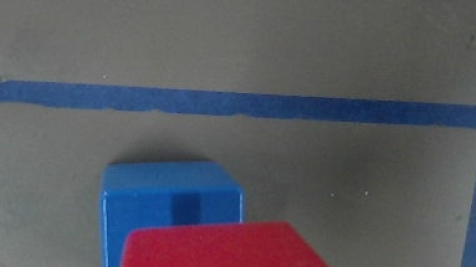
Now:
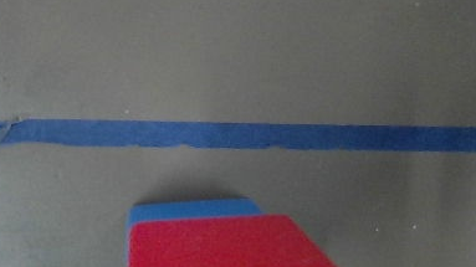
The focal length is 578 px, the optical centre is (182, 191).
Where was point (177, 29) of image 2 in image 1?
[152, 1]
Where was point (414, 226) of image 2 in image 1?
[366, 193]
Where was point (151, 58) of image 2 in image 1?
[127, 28]
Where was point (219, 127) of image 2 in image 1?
[189, 94]
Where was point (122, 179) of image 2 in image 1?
[97, 140]
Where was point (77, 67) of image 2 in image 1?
[58, 33]
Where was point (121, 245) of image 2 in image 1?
[95, 202]
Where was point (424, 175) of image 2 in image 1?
[376, 146]
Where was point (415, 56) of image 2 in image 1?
[370, 35]
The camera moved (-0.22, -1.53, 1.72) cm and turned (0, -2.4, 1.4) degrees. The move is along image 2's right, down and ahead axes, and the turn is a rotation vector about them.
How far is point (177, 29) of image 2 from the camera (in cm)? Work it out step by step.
Same point in image 1: (152, 1)
Lens distortion: small
Without the rotation = (152, 1) rotated by (0, 2.4, -1.4) degrees = (172, 2)
Parallax in y = 2 - 29 = -27 px
Pixels from centre = 2 - 191 = -189 px
Depth = (focal length * move down - pixels from centre * move ahead) / parallax = (578 * (-1.53) - (-189) * 1.72) / (-27) = (-884.34 - (-325.08)) / (-27) = -559.26 / (-27) = 20.7 cm
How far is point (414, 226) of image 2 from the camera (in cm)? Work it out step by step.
Same point in image 1: (366, 193)
Lens distortion: small
Without the rotation = (366, 193) rotated by (0, 2.4, -1.4) degrees = (393, 188)
Parallax in y = 188 - 226 = -38 px
Pixels from centre = 188 - 191 = -3 px
Depth = (focal length * move down - pixels from centre * move ahead) / parallax = (578 * (-1.53) - (-3) * 1.72) / (-38) = (-884.34 - (-5.16)) / (-38) = -879.18 / (-38) = 23.1 cm
